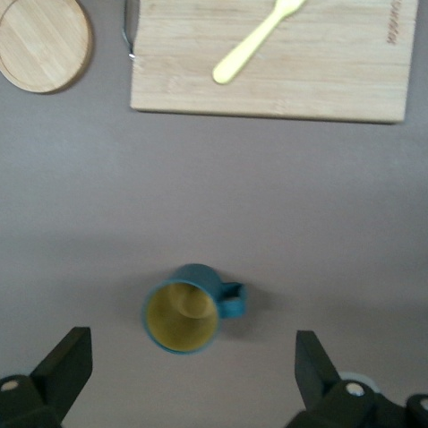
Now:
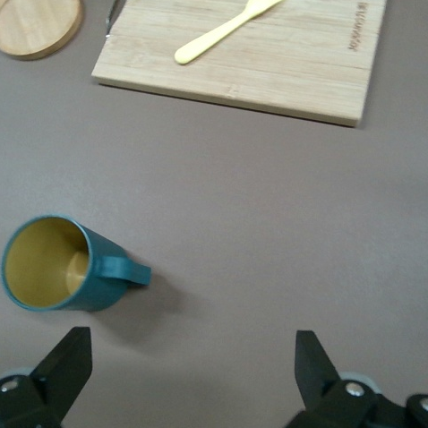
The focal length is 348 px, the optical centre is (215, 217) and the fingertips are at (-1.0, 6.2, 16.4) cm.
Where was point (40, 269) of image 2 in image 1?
[162, 317]
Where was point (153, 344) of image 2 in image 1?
[255, 335]
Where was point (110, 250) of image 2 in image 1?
[214, 286]
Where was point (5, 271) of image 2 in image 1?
[149, 329]
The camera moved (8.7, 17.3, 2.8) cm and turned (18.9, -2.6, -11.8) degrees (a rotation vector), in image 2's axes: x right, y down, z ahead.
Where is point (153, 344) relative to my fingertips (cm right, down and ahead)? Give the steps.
Match in image 1: (255, 335)
Lens distortion: small
Corrected for the turn = (255, 335) rotated by (-18.9, 2.6, 11.8) degrees = (237, 495)
Disparity in y = 495 − 344 = 151 px
Pixels from centre = 495 − 217 = 278 px
Depth = (focal length × move down − pixels from centre × move ahead) / disparity = (348 × 17.3 − 278 × 2.8) / 151 = (6020.4 − 778.4) / 151 = 5242 / 151 = 34.7 cm
Right of the camera = (x − centre x) × depth / focal length = (153 − 215) × 34.7 / 348 = -6.2 cm
Down from the camera = (y − centre y) × depth / focal length = (344 − 217) × 34.7 / 348 = 12.7 cm
Offset = (right, down, depth) − fingertips = (-6.2, 12.7, 34.7) − (-1.0, 6.2, 16.4) = (-5.2, 6.5, 18.3) cm
Between the fingers? no
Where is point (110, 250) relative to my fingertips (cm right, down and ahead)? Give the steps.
Match in image 1: (214, 286)
Lens distortion: small
Corrected for the turn = (214, 286) rotated by (-18.9, 2.6, 11.8) degrees = (202, 418)
Disparity in y = 418 − 250 = 168 px
Pixels from centre = 418 − 217 = 201 px
Depth = (focal length × move down − pixels from centre × move ahead) / disparity = (348 × 17.3 − 201 × 2.8) / 168 = (6020.4 − 562.8) / 168 = 5457.6 / 168 = 32.5 cm
Right of the camera = (x − centre x) × depth / focal length = (110 − 215) × 32.5 / 348 = -9.8 cm
Down from the camera = (y − centre y) × depth / focal length = (250 − 217) × 32.5 / 348 = 3.1 cm
Offset = (right, down, depth) − fingertips = (-9.8, 3.1, 32.5) − (-1.0, 6.2, 16.4) = (-8.8, -3.1, 16.1) cm
Between the fingers? no
